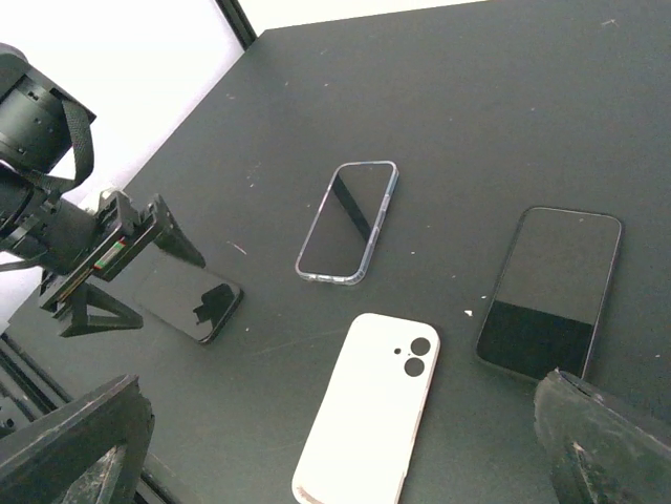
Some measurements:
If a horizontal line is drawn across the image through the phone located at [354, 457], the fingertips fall above it.
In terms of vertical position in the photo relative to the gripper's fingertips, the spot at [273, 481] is further down.
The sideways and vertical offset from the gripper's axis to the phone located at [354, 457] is 1.2 centimetres right and 18.9 centimetres down.
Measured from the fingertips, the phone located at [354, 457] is 22.9 centimetres away.
